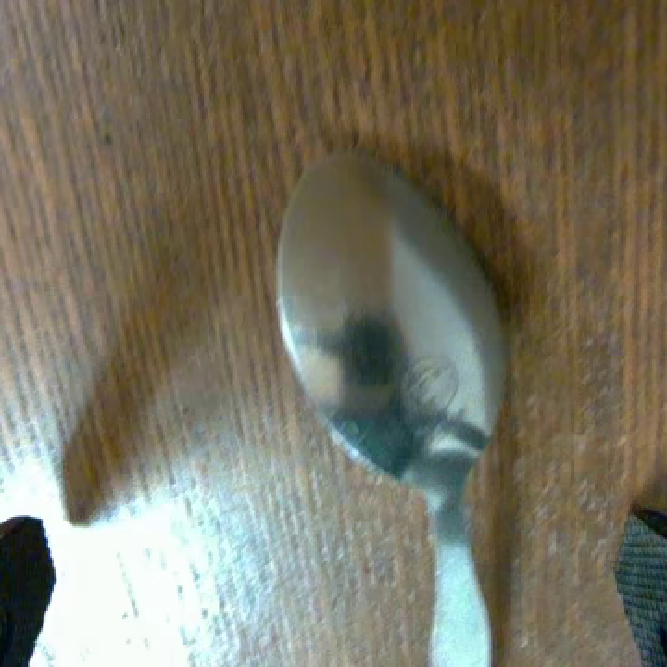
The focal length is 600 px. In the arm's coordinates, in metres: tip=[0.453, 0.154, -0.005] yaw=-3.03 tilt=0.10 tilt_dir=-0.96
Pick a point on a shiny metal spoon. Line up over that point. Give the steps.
Shiny metal spoon: at (388, 312)
Going straight down, the gripper lands at: (334, 529)
Offset right in the picture ≈ 0.008 m
Offset up in the picture ≈ 0.040 m
Picture right, in the arm's axes = (cos(yaw), sin(yaw)) = (cos(-3.03), sin(-3.03)) = (-0.994, -0.111)
Picture up, in the arm's axes = (-sin(yaw), cos(yaw)) = (0.111, -0.994)
Move = offset right · picture right + offset up · picture up = 0.008 · (-0.994, -0.111) + 0.040 · (0.111, -0.994) = (-0.004, -0.041) m
Goal = tip + move = (0.453, 0.154) + (-0.004, -0.041) = (0.449, 0.113) m
Distance to move = √((-0.004)² + (-0.041)²) = 0.041 m
Lined up to begin with (within 0.02 m)? 0.041 ≥ 0.02, so no
